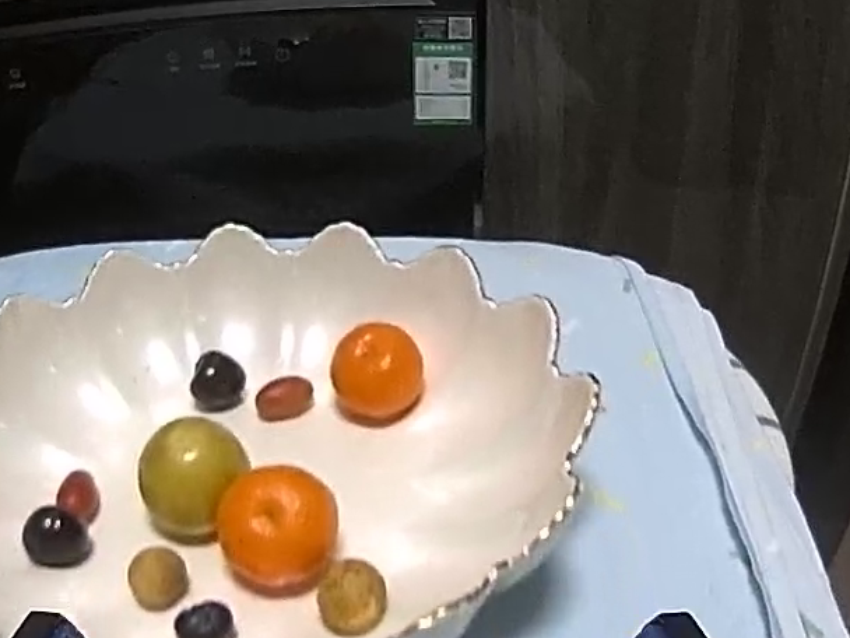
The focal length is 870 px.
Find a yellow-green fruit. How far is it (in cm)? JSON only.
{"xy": [193, 458], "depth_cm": 33.6}
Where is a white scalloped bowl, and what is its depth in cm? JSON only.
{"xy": [457, 495], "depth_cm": 35.8}
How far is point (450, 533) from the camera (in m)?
0.340
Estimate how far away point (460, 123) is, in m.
0.622
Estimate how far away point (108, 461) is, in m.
0.396
